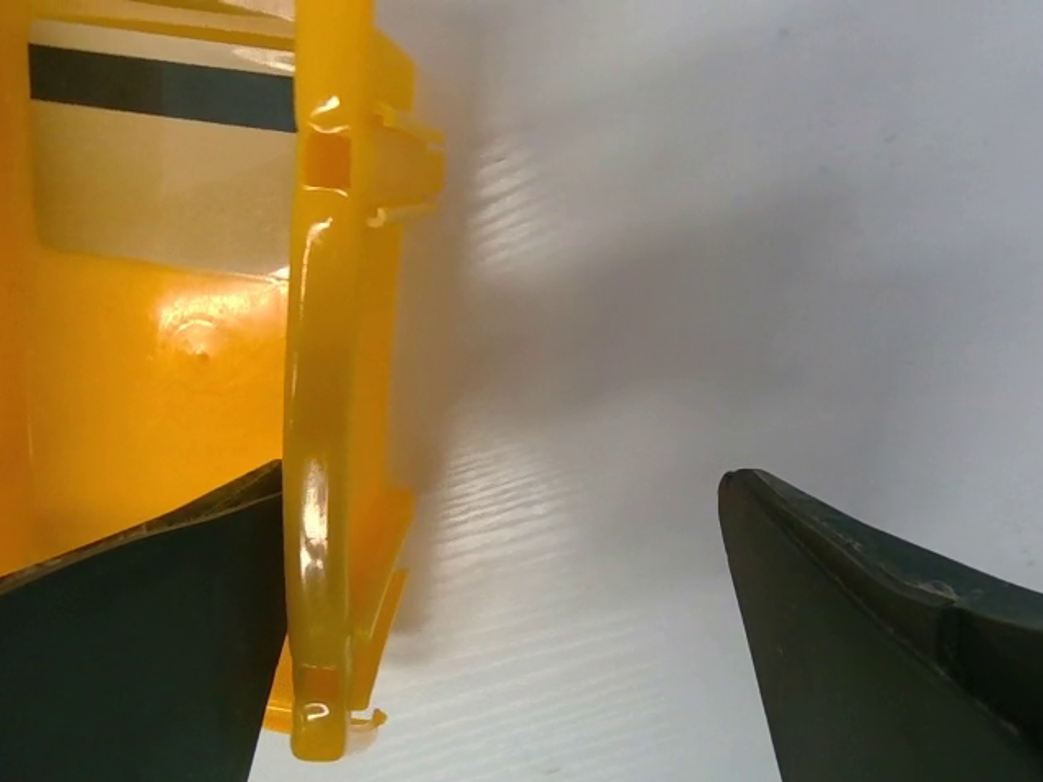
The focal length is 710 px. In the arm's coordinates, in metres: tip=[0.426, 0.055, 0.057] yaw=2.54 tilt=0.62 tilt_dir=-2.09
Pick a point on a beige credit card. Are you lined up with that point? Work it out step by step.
Beige credit card: pixel (163, 122)
Spot straight below the gripper: (526, 418)
Offset right in the image ≈ -0.089 m
Offset up in the image ≈ 0.075 m
Image right, in the arm's axes = (cos(yaw), sin(yaw)) = (cos(2.54), sin(2.54)) = (-0.824, 0.566)
Image up, in the arm's axes = (-sin(yaw), cos(yaw)) = (-0.566, -0.824)
Move = offset right · image right + offset up · image up = -0.089 · (-0.824, 0.566) + 0.075 · (-0.566, -0.824) = (0.031, -0.112) m
Target = tip + move = (0.426, 0.055) + (0.031, -0.112) = (0.457, -0.057) m
Length of the move = √(0.031² + (-0.112)²) = 0.116 m
Lined up (within 0.02 m)? 0.116 ≥ 0.02, so no
